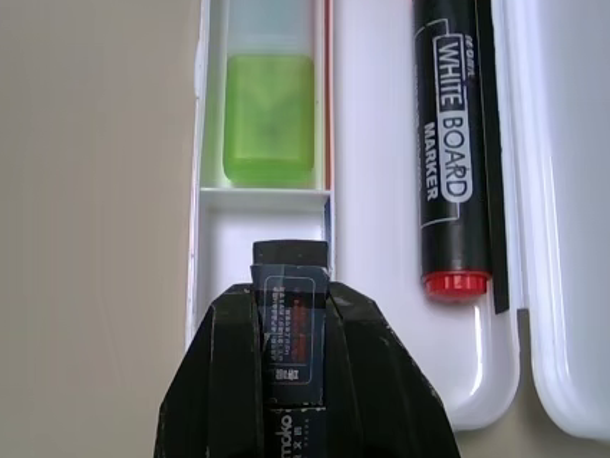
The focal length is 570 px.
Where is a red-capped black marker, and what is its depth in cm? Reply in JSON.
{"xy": [449, 121], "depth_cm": 15.4}
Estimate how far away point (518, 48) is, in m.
0.158
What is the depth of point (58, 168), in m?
0.167
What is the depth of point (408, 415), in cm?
8.3
